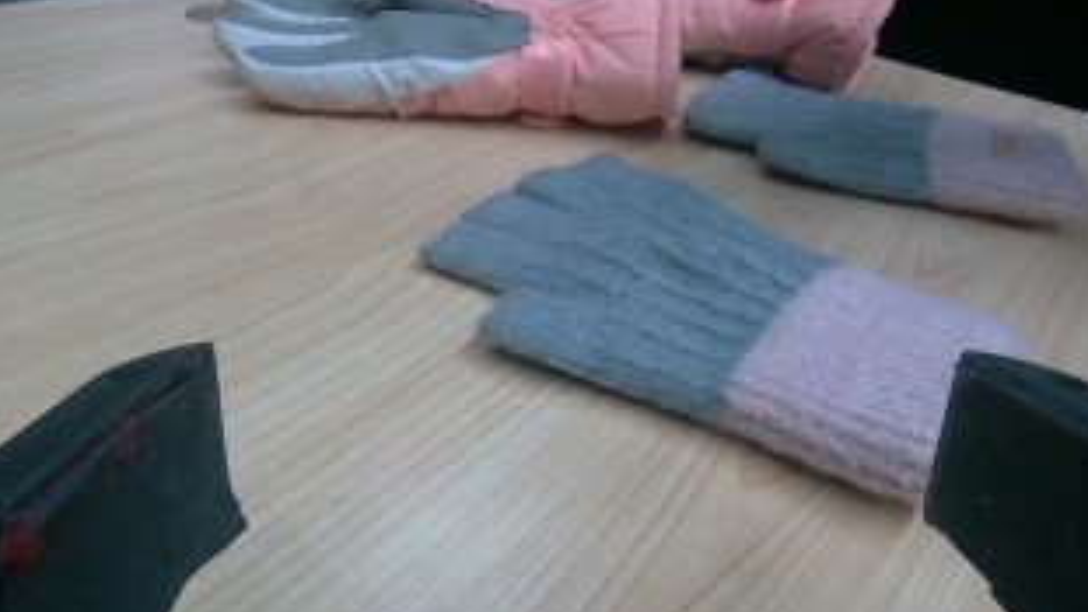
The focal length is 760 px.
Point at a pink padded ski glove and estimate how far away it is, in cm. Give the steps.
Pixel: (453, 43)
Opposite edges: (218, 19), (676, 38)
Apparent span = √((676 - 218)² + (38 - 19)²) = 458 px
Physical span ≈ 20.1 cm
Depth = focal length · physical span / apparent span = 760 · 20.1 / 458 = 33.4 cm
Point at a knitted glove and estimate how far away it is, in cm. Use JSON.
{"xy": [886, 152], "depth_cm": 30.1}
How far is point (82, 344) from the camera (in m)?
0.196
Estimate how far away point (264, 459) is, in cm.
16.9
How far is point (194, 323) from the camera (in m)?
0.206
